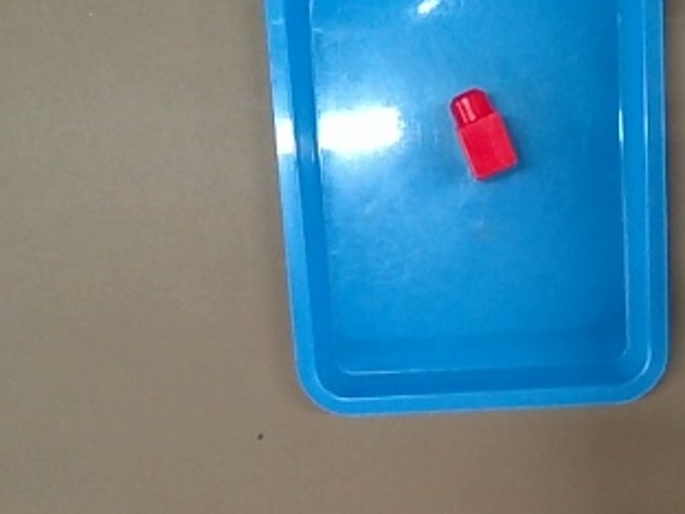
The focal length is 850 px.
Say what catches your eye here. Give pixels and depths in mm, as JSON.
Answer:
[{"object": "blue tray", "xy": [290, 174], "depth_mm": 611}]

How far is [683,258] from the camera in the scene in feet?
1.945

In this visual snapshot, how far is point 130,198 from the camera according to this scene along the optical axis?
2.156 ft

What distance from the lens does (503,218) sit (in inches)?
24.14

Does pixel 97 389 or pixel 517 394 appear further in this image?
pixel 97 389

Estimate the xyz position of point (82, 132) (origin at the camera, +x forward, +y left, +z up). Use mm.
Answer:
(659, 184, 87)

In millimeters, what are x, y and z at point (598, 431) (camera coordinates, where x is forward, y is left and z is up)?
(612, -191, -130)

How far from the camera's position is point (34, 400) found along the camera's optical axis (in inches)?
26.84

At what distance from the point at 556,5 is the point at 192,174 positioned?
28.5cm

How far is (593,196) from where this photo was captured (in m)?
0.601

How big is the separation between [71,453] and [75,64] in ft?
0.949

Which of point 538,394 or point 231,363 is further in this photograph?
point 231,363

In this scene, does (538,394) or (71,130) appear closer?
(538,394)

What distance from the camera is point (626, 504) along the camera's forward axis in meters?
0.612

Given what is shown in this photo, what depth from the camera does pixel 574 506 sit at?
2.029 ft

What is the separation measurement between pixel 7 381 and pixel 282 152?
11.05 inches

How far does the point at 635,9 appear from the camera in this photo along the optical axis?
570 millimetres

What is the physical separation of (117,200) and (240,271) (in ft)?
0.335
